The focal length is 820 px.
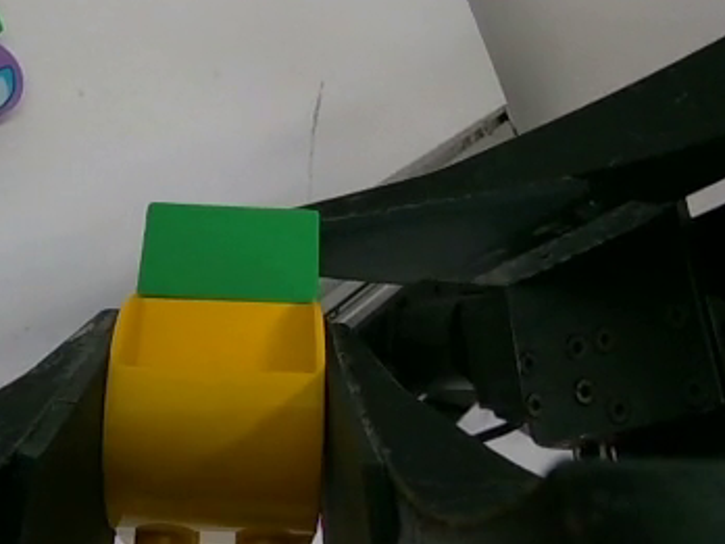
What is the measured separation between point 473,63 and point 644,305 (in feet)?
1.890

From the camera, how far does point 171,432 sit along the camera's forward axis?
0.379 ft

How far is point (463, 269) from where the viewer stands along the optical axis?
0.192 m

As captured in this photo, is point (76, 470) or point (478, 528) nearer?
point (478, 528)

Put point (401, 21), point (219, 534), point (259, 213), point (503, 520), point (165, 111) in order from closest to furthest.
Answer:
point (503, 520) < point (219, 534) < point (259, 213) < point (165, 111) < point (401, 21)

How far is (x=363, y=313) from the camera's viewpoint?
58.4cm

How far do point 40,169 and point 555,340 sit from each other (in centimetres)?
32.0

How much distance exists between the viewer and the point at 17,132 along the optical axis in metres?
0.412

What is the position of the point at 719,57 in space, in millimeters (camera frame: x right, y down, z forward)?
(61, -37, 147)

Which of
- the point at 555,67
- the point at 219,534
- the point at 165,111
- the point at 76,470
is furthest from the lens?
the point at 555,67

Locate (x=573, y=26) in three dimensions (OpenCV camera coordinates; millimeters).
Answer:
(182, -215, 733)

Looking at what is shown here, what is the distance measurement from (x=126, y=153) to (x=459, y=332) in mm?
236

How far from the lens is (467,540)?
47mm

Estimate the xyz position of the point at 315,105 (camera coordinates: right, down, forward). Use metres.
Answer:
(-0.034, -0.118, 0.575)

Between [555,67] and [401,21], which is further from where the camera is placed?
[555,67]

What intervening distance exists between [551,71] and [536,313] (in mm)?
612

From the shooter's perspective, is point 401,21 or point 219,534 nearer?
point 219,534

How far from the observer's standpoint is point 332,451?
0.116 meters

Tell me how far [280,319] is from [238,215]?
0.92 inches

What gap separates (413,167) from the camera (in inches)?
25.65

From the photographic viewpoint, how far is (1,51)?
0.379m

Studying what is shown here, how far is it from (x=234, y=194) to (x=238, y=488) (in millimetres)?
409

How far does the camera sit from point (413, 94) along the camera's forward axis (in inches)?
25.80
